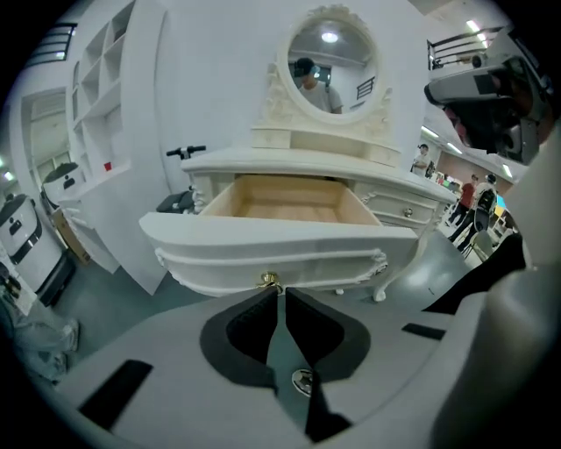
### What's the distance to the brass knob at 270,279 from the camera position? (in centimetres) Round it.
11 centimetres

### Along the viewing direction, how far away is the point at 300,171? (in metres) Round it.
0.29 metres

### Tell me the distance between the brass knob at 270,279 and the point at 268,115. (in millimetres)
688 millimetres

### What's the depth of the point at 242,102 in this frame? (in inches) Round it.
20 inches

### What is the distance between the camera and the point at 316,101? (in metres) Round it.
0.49 metres

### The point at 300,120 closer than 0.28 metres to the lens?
no

